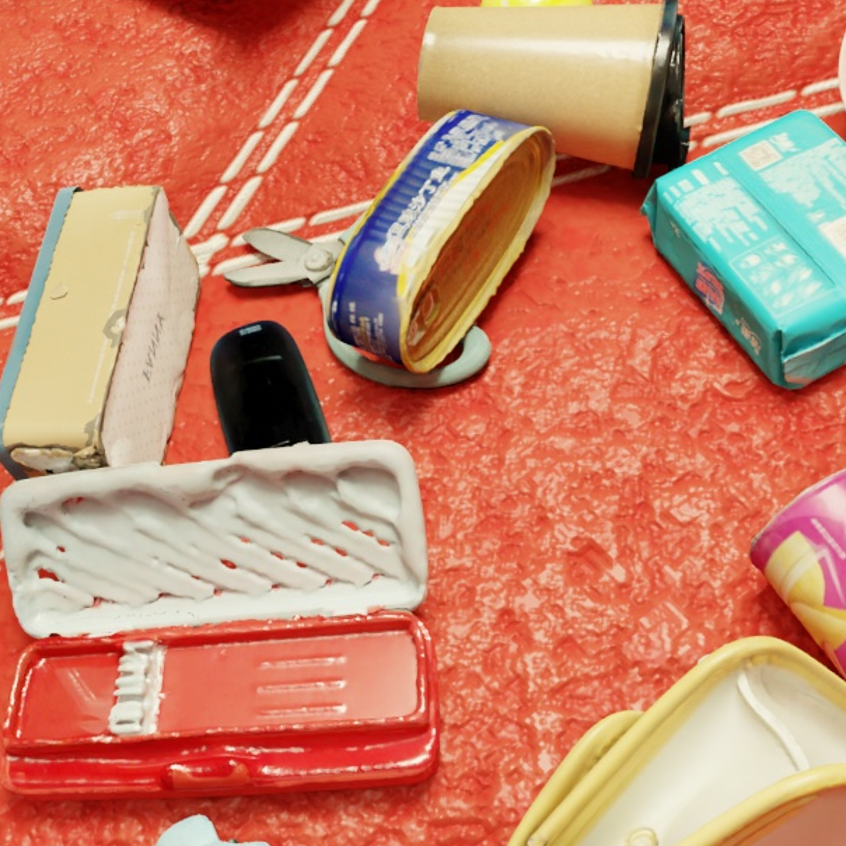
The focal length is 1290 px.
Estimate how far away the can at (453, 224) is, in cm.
64.1
